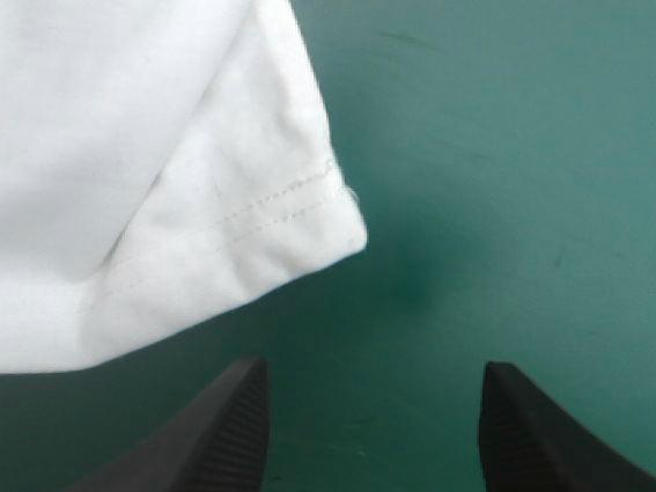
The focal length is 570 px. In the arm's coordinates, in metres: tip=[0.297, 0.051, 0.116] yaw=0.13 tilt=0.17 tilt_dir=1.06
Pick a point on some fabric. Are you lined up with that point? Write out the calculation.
Fabric: at (174, 188)
Going straight down, the gripper lands at: (359, 335)
Gap right in the picture ~ -0.047 m
Gap up in the picture ~ 0.041 m
Picture right, in the arm's axes = (cos(yaw), sin(yaw)) = (cos(0.13), sin(0.13)) = (0.992, 0.130)
Picture up, in the arm's axes = (-sin(yaw), cos(yaw)) = (-0.130, 0.992)
Move = gap right * picture right + gap up * picture up = -0.047 * (0.992, 0.130) + 0.041 * (-0.130, 0.992) = (-0.052, 0.035) m
New position = tip + move = (0.297, 0.051) + (-0.052, 0.035) = (0.245, 0.086) m
Distance to move = sqrt((-0.052)**2 + 0.035**2) = 0.063 m
Lined up (within 0.02 m)? 0.063 >= 0.02, so no
